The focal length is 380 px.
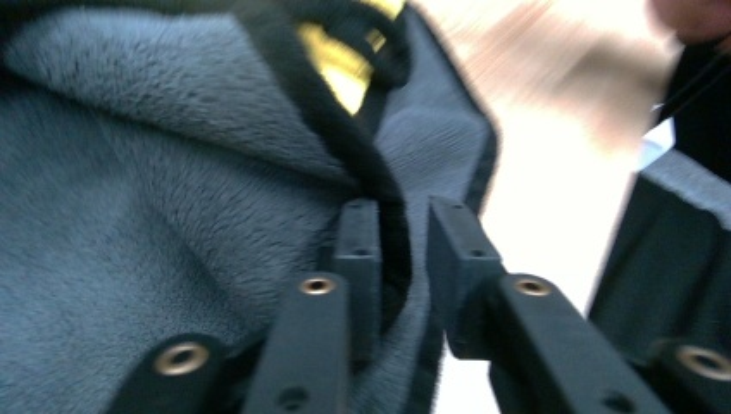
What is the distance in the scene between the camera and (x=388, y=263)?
11.2cm

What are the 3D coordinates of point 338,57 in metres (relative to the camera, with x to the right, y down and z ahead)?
(-0.012, -0.065, 0.161)

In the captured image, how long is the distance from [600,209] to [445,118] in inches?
3.56

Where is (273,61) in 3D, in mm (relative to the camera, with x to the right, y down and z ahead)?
(-26, -41, 104)

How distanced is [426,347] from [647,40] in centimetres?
32.7

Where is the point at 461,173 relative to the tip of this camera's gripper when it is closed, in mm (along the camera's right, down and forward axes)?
(32, -22, 50)

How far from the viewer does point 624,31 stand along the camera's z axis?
0.964 feet

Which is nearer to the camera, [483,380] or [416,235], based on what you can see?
[483,380]

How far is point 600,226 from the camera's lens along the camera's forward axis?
7.00 inches

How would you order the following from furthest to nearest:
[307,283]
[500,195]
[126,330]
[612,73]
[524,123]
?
[612,73] → [524,123] → [500,195] → [126,330] → [307,283]

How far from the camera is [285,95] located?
0.318ft

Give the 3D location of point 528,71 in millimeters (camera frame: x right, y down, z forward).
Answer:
(102, -86, 234)

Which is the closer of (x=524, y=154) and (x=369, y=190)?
(x=369, y=190)

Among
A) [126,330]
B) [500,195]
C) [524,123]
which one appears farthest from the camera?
[524,123]

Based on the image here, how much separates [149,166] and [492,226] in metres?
0.136

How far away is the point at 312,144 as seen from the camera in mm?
99

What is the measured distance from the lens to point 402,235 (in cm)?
11.4

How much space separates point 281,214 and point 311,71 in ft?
0.138

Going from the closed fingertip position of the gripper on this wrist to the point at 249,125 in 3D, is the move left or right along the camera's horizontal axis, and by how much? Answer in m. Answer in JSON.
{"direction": "left", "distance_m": 0.046}

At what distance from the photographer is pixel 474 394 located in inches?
4.22

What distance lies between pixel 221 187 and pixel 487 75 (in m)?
0.170

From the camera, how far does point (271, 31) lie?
10.6cm

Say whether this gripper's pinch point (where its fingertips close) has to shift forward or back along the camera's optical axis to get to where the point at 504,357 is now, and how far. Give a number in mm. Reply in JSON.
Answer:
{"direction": "back", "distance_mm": 47}

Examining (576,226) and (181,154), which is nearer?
(181,154)

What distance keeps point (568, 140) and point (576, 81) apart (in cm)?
6.0

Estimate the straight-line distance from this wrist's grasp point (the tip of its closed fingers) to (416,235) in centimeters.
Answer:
2.1

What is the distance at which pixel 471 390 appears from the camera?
107mm
